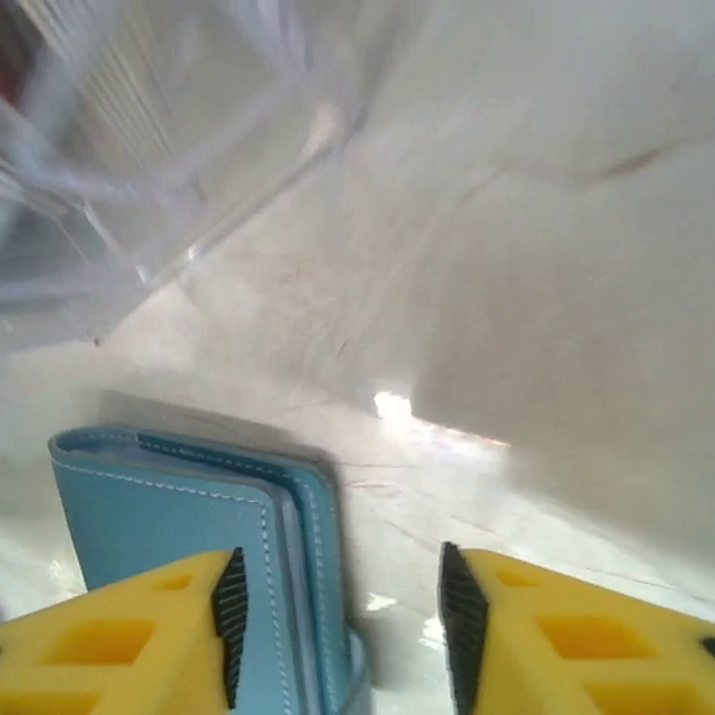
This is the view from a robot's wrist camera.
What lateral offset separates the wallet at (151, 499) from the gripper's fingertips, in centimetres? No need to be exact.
Left by 4 centimetres.
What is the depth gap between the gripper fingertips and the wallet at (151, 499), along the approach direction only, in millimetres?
41 millimetres.
